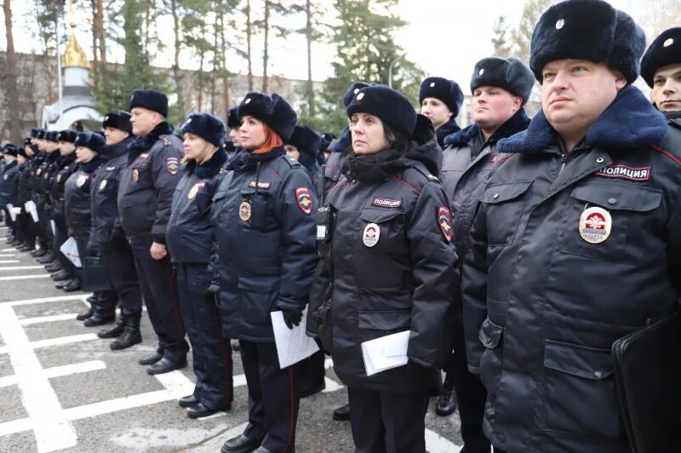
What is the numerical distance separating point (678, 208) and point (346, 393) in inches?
134

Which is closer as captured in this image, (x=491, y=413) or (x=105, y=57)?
(x=491, y=413)

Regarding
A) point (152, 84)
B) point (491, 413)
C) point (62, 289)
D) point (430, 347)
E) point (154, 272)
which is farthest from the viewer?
point (152, 84)

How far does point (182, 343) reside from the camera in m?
5.03

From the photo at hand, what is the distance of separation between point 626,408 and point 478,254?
0.79 metres

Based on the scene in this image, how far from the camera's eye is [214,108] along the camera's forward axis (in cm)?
2872

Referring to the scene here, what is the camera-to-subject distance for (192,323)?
412 centimetres

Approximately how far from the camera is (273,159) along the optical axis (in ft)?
11.4

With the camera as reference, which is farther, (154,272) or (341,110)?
(341,110)

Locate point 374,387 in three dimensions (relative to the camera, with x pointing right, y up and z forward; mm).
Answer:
(165, -769, 2520)

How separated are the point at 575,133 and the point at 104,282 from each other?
5836 mm

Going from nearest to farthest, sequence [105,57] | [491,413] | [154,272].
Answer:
[491,413], [154,272], [105,57]

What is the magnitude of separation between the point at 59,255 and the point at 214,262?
6975 millimetres

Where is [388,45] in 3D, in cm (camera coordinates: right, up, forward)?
(226, 849, 2467)

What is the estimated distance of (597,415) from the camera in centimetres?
161

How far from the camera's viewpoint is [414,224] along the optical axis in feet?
8.35

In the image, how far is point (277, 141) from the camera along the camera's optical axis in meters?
3.60

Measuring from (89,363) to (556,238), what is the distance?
489 centimetres

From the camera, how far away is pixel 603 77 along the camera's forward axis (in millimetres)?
1729

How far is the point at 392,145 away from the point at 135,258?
3286 mm

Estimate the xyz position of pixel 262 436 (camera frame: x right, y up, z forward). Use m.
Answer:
(-0.52, -1.41, 3.53)

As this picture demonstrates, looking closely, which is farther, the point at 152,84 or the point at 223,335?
the point at 152,84

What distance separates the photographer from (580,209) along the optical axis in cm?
167
